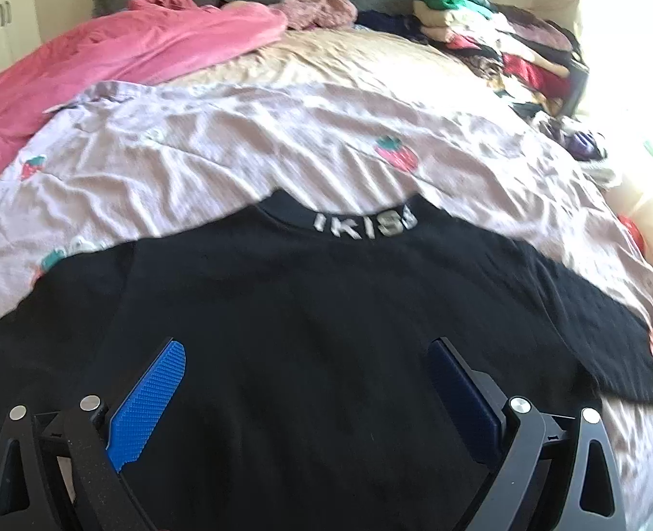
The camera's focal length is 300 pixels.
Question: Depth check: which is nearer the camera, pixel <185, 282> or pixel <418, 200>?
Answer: pixel <185, 282>

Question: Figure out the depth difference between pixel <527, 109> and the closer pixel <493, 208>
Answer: 86 cm

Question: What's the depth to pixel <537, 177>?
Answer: 38 cm

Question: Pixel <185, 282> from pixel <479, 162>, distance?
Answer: 35 cm

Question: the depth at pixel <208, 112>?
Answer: 33 cm

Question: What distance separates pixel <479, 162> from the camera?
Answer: 33 cm

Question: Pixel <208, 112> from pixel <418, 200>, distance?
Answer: 28 cm

